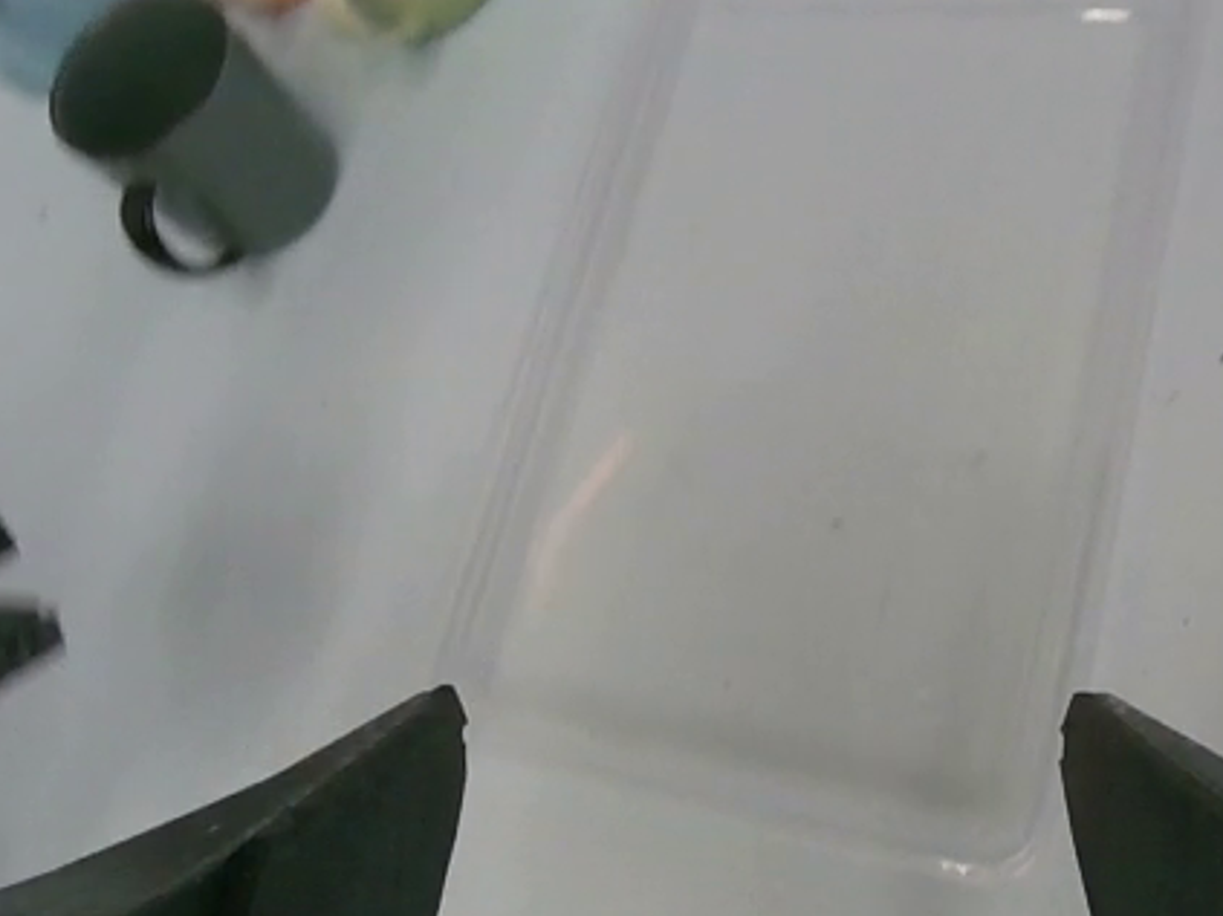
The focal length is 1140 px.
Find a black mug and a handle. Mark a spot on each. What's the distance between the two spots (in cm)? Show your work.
Black mug: at (163, 96), depth ~ 51.1 cm
Handle: at (137, 197), depth ~ 47.3 cm
Difference across the image ~ 6.1 cm
Depth difference = 51.1 - 47.3 = 3.8 cm
Distance = sqrt(difference across the image**2 + depth difference**2) = sqrt(6.1**2 + 3.8**2) = 7.2 cm
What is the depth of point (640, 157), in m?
0.506
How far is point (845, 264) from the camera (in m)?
0.465
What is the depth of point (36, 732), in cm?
50.3
